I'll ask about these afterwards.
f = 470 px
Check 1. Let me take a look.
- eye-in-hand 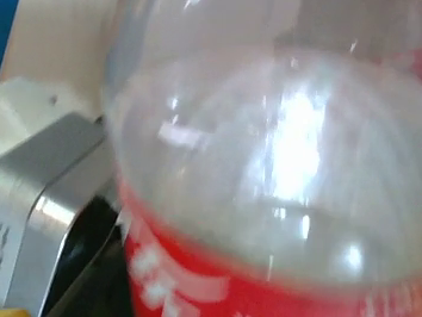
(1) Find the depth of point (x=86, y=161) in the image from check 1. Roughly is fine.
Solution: 0.12 m
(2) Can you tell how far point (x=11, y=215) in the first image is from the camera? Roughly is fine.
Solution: 0.11 m
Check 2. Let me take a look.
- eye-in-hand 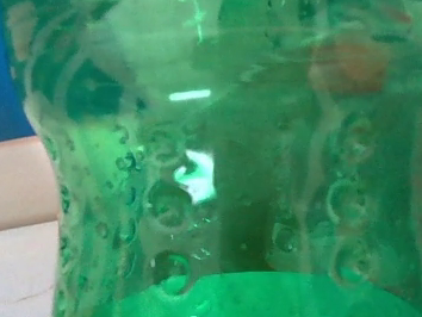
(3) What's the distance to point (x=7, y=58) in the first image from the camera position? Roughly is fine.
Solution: 0.62 m
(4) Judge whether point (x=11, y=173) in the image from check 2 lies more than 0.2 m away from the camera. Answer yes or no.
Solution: Yes
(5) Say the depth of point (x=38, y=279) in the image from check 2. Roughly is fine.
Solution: 0.47 m
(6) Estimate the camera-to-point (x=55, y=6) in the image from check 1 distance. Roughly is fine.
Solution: 0.63 m
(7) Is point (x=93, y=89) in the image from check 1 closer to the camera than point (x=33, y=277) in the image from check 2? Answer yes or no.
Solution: No
